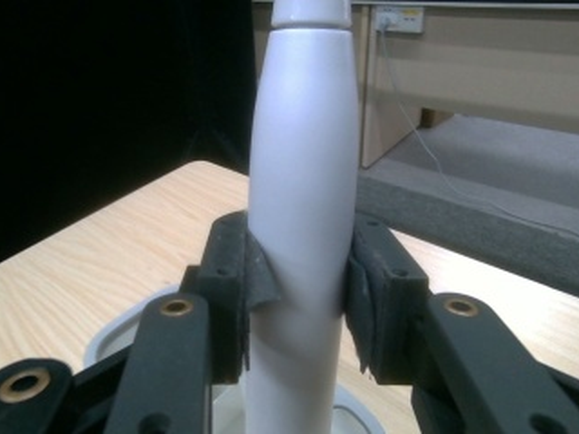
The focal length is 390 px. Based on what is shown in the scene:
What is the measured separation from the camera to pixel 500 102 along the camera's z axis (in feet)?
4.245

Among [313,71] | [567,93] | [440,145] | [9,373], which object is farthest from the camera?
[440,145]

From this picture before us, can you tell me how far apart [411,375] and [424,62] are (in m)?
1.451

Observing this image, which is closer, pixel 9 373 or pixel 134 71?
pixel 9 373

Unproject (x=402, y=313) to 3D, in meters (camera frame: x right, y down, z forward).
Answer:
(0.021, 0.018, 0.076)

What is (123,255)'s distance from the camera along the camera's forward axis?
1.393 feet

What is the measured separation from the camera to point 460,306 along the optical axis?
0.074 meters

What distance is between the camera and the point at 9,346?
33.1 cm

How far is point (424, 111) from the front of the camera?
1.944 metres

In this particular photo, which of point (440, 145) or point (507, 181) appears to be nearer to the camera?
point (507, 181)

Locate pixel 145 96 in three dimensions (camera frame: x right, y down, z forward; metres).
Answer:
(-0.397, -0.332, 1.052)

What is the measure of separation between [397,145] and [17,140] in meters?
1.508

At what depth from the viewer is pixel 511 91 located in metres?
1.262

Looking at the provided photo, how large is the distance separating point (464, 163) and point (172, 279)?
62.04 inches

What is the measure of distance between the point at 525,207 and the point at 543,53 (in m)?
0.521

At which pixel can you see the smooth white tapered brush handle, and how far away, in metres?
(301, 198), 0.083 metres

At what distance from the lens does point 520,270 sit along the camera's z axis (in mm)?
1209

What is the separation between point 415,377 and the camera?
77mm
